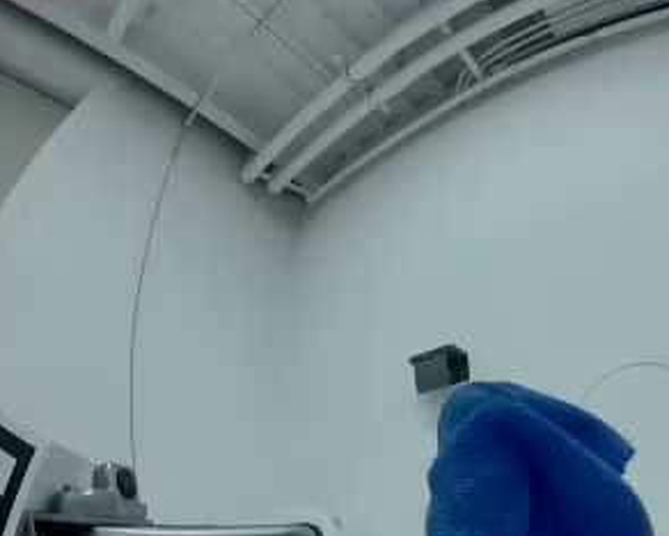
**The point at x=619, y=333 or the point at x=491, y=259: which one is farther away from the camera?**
point at x=491, y=259

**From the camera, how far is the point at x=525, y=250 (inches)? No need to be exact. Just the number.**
42

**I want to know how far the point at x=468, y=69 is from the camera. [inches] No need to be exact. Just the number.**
70

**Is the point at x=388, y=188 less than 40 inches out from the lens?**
No

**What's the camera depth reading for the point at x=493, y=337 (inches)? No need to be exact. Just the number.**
39

